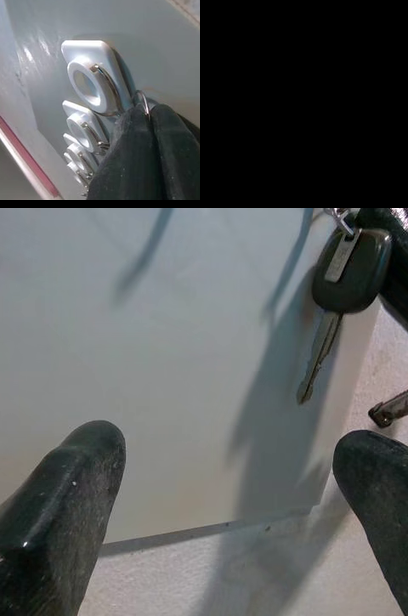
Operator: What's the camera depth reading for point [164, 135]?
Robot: Roughly 7.4 cm.
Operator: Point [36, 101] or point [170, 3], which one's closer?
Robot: Point [170, 3].
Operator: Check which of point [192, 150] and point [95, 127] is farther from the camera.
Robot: Point [95, 127].
